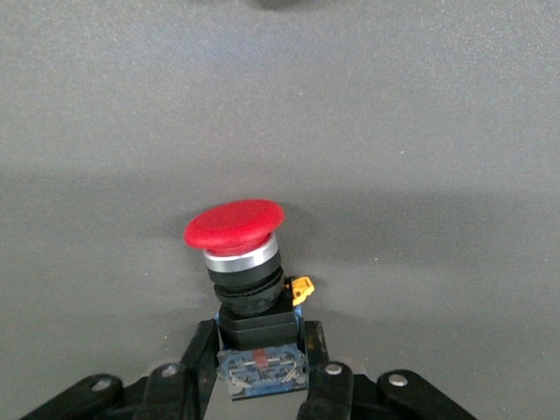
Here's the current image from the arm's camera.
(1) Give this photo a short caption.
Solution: Push-button switch between gripper fingers
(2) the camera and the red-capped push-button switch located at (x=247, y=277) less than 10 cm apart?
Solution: no
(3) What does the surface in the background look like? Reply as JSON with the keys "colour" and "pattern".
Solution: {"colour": "grey", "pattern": "plain"}
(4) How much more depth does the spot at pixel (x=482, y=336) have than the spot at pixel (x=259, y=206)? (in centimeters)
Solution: ~2.6 cm
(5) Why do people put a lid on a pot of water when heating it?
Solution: A lid keeps the heat in, so the water boils sooner.
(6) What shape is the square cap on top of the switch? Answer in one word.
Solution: Round
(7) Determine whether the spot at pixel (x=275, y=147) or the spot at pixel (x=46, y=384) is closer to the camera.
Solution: the spot at pixel (x=275, y=147)
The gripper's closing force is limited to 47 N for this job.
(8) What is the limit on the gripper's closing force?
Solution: 47 N
